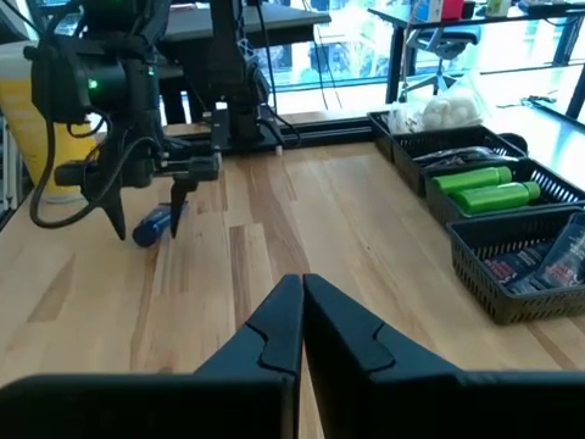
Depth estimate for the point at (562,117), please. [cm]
Judging by eye, the point at (562,117) is 297 cm from the camera.
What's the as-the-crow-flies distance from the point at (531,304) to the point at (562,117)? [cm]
The distance separating the point at (531,304) and the point at (562,117) is roughly 324 cm.
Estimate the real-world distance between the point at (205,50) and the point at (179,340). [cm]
The point at (179,340) lies at a distance from the point at (205,50) of about 81 cm.
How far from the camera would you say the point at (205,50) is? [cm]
The picture puts the point at (205,50) at a depth of 97 cm.
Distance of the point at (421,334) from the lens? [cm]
The distance between the lens and the point at (421,334) is 37 cm.
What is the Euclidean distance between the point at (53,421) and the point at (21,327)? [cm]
A straight line from the point at (53,421) to the point at (21,327) would be 44 cm long.
